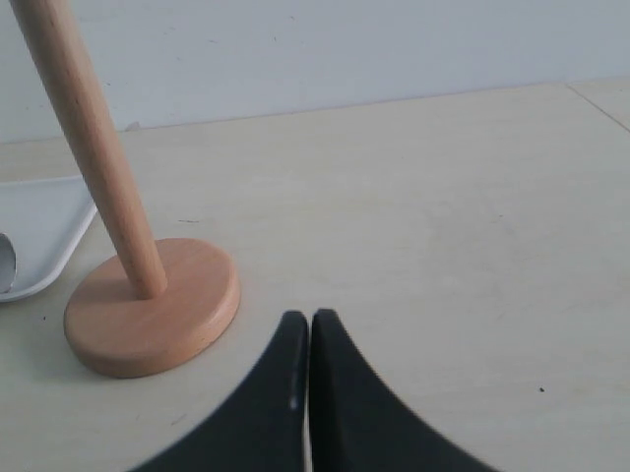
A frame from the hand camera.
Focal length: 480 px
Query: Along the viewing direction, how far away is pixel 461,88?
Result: 26.0 in
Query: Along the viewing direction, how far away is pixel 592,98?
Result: 24.1 in
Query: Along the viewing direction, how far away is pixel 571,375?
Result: 11.8 in
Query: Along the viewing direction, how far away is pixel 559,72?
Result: 25.6 in
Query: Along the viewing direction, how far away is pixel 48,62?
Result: 9.5 in
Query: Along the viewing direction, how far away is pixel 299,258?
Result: 16.3 in
